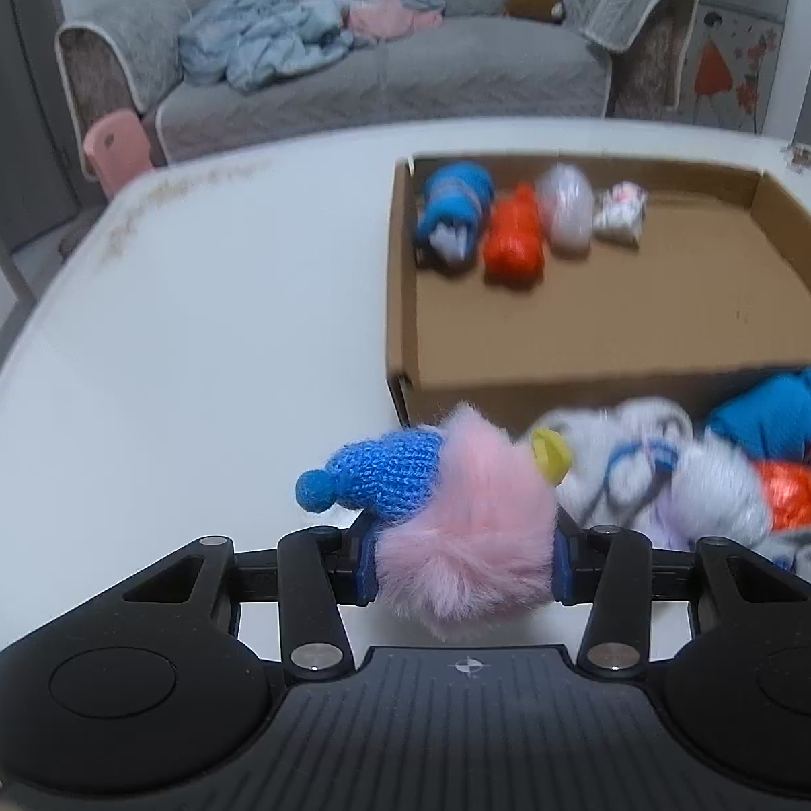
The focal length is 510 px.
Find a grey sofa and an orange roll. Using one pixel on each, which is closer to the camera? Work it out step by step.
Grey sofa: pixel (368, 57), depth ≈ 102.6 cm
Orange roll: pixel (513, 239), depth ≈ 30.7 cm
Comparison: 30.7 < 102.6
Closer to the camera: orange roll
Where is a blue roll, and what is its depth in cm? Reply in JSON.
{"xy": [456, 206], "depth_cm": 31.1}
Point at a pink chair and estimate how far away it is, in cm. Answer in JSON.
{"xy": [116, 145], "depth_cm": 82.0}
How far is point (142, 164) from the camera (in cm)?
93.3
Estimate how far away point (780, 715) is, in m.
0.042
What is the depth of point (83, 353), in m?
0.308
